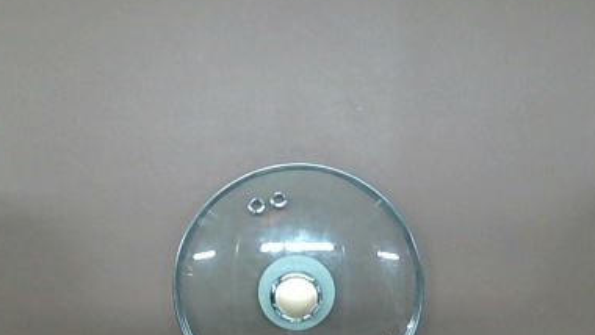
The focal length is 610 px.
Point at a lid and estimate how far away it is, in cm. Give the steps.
Pixel: (298, 285)
Opposite edges: (174, 287), (421, 287)
Apparent size = 421 - 174 = 247 px
True size ≈ 23.9 cm
Depth = focal length * true size / apparent size = 610 * 23.9 / 247 = 59.0 cm
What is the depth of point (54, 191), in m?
0.592
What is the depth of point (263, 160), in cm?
57.9
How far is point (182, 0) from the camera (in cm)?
56.7
